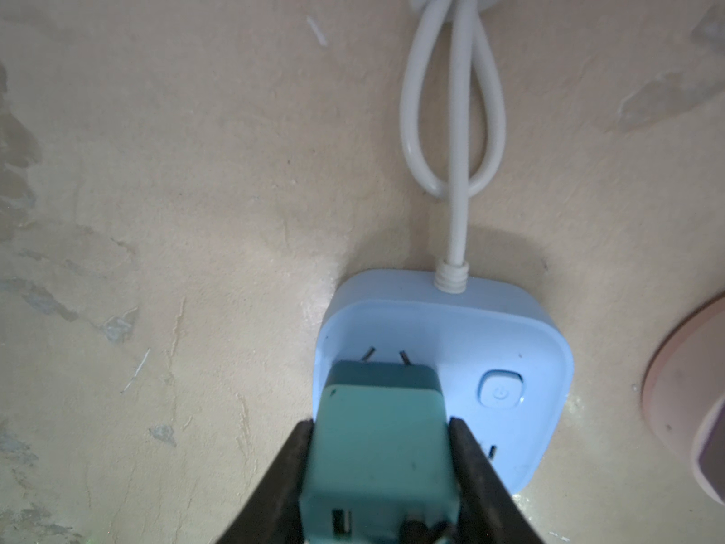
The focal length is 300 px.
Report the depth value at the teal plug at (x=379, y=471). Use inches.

3.0

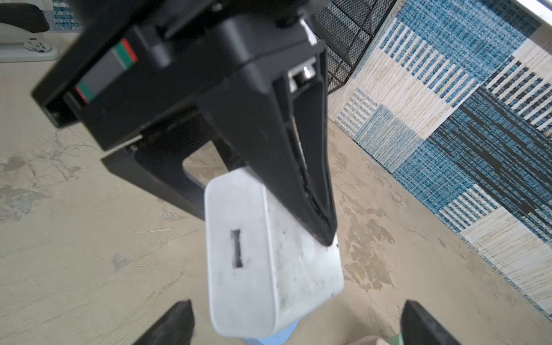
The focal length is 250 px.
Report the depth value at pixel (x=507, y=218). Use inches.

20.5

